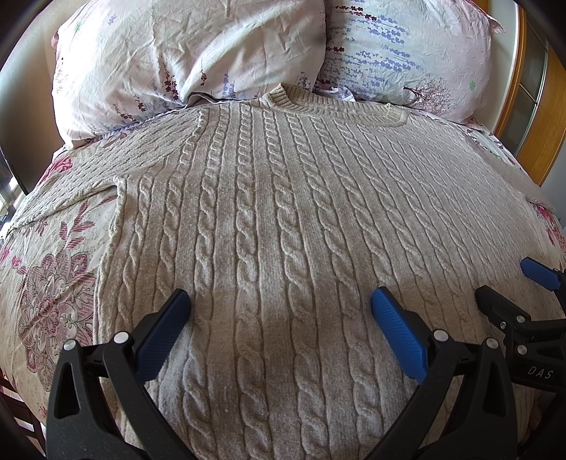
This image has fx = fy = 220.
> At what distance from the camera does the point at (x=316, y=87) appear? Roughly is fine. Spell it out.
Thirty-one centimetres
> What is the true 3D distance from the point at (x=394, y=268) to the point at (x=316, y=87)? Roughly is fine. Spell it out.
Thirty-four centimetres
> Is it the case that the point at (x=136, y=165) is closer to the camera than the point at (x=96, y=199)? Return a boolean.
False
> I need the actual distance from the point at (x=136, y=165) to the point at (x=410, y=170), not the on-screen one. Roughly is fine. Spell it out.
Twenty-nine centimetres
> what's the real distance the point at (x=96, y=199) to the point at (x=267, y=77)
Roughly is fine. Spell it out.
Twenty-eight centimetres
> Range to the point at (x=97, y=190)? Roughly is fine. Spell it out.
Seventeen centimetres
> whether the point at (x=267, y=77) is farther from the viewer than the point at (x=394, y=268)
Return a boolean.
True
